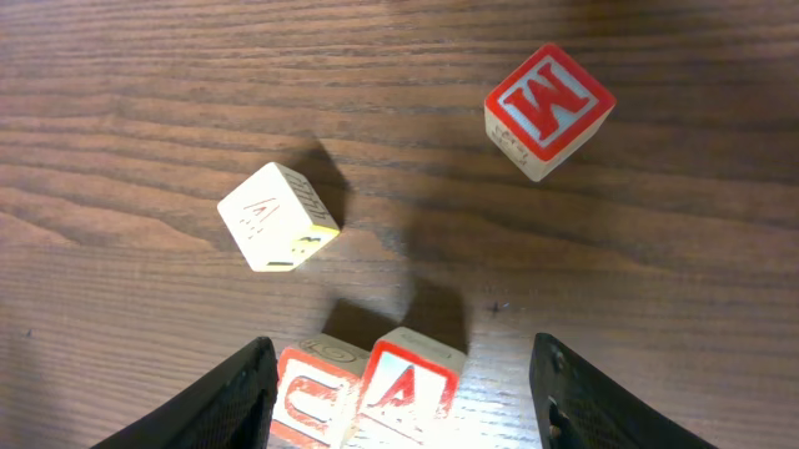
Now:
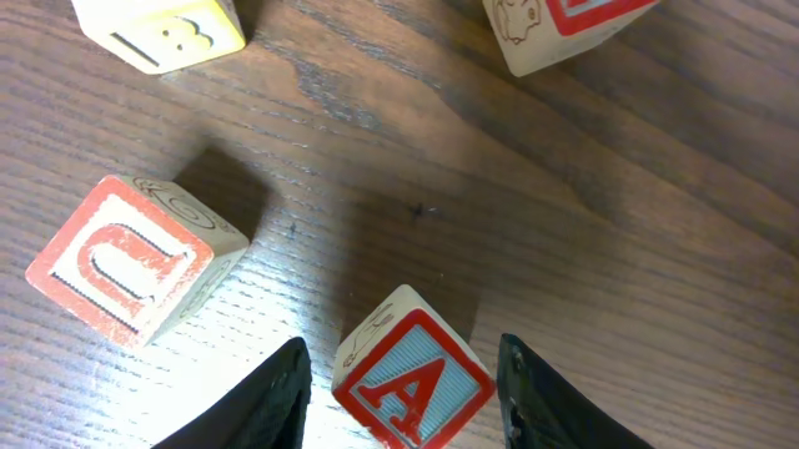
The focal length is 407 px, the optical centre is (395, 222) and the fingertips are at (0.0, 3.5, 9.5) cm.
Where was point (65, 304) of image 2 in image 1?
[284, 437]
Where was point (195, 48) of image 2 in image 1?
[311, 247]
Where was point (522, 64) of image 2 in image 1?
[534, 174]
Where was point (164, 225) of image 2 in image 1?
[324, 369]
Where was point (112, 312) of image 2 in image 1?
[312, 435]
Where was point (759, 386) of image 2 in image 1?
out of view
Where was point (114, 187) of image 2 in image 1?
[290, 354]
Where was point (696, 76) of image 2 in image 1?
[701, 120]
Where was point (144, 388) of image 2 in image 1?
out of view
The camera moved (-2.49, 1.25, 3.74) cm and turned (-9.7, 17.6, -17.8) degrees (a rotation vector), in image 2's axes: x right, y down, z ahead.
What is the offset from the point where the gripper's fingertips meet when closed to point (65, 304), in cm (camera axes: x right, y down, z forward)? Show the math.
Match in image 1: (284, 437)
Lens distortion: small, but the shift is too small to rely on once the turn is undone
Estimated depth: about 8.8 cm
Right of the camera = (x - centre x) * depth / focal length = (65 - 395) * 8.8 / 407 = -7.1 cm
Down from the camera = (y - centre y) * depth / focal length = (304 - 222) * 8.8 / 407 = 1.8 cm
Offset = (right, down, depth) - fingertips = (-7.1, 1.8, 8.8) - (0.0, 3.5, 9.5) = (-7.1, -1.7, -0.7) cm
Is that point where the fingertips would close? no
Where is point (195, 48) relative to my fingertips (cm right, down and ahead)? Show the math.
Match in image 1: (311, 247)
Lens distortion: small
With the camera's turn undone = (311, 247) rotated by (9.7, -17.6, 17.8) degrees = (174, 125)
Shift in y = 125 - 48 = 77 px
Pixels from centre = 125 - 222 = -97 px
Depth = (focal length * move down - pixels from centre * move ahead) / shift = (407 * 1.25 - (-97) * 3.74) / 77 = (508.75 - (-362.78)) / 77 = 871.53 / 77 = 11.3 cm
Right of the camera = (x - centre x) * depth / focal length = (195 - 395) * 11.3 / 407 = -5.6 cm
Down from the camera = (y - centre y) * depth / focal length = (48 - 222) * 11.3 / 407 = -4.8 cm
Offset = (right, down, depth) - fingertips = (-5.6, -4.8, 11.3) - (0.0, 3.5, 9.5) = (-5.6, -8.3, 1.8) cm
Is that point where the fingertips would close? no
